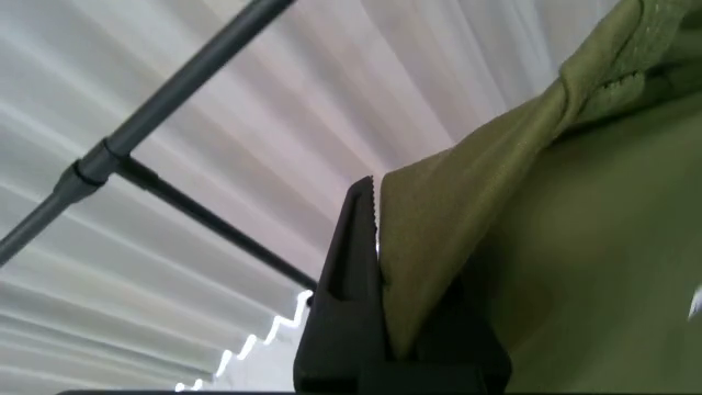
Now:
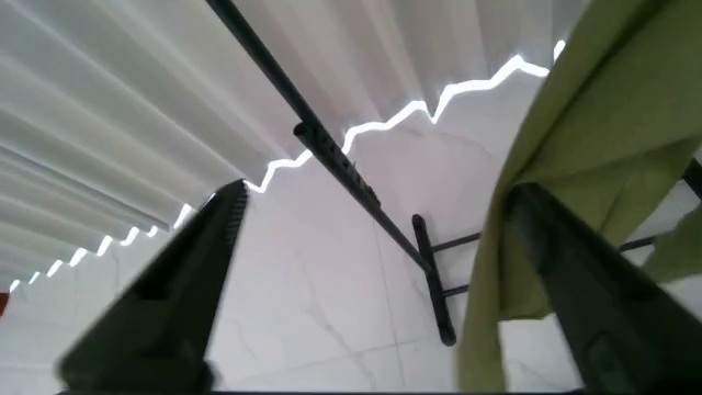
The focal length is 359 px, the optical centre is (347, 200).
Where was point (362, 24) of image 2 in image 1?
[357, 170]
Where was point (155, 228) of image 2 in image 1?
[199, 381]
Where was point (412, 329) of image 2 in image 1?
out of view
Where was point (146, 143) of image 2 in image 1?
[185, 304]
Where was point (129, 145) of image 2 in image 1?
[171, 308]
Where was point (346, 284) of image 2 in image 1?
out of view
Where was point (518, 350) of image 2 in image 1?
out of view
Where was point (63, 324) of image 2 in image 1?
out of view
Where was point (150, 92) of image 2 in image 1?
[187, 261]
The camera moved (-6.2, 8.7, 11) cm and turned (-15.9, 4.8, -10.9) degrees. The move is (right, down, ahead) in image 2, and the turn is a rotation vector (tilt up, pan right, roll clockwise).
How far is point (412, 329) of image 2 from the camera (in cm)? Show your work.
In image 1: out of view, so can't triangulate
Depth by eye ≈ 103.1 cm
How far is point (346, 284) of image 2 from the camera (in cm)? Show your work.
In image 1: out of view, so can't triangulate
Depth by eye ≈ 117.8 cm
